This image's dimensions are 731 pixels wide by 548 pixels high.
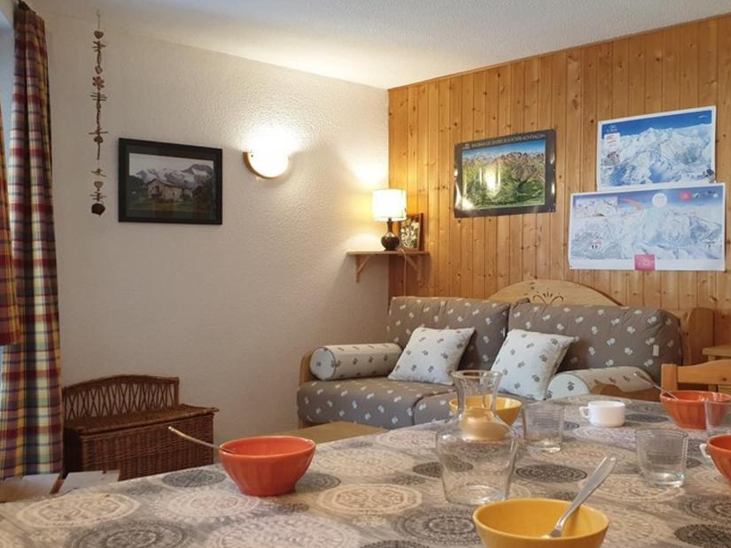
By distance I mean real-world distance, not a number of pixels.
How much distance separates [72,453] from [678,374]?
271 centimetres

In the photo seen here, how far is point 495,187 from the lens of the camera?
4.57m

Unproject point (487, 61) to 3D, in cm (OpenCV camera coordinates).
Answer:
(76, -131, 447)

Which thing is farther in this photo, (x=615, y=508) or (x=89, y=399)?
(x=89, y=399)

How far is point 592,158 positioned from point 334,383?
6.35 feet

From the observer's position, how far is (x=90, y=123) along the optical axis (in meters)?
3.86

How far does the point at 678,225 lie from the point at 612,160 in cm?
52

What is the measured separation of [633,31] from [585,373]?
6.32 feet

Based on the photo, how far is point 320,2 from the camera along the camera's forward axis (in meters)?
3.49

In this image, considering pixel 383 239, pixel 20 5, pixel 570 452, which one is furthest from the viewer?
pixel 383 239

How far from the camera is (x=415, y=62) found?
14.8ft

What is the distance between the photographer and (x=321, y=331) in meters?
4.85

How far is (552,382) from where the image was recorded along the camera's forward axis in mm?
3134

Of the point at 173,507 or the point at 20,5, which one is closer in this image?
the point at 173,507

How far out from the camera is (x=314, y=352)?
435 centimetres

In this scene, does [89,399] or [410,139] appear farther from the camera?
[410,139]

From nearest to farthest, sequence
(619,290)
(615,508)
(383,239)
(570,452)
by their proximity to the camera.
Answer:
1. (615,508)
2. (570,452)
3. (619,290)
4. (383,239)

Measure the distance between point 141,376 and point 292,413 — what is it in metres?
1.09

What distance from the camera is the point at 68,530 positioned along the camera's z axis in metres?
1.02

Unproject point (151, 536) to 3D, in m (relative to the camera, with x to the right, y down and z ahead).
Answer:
(-0.29, 0.35, 0.99)

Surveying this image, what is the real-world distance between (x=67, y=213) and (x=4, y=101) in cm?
63

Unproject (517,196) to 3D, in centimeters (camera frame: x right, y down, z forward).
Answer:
(94, -48, 446)

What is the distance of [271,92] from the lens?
15.1ft
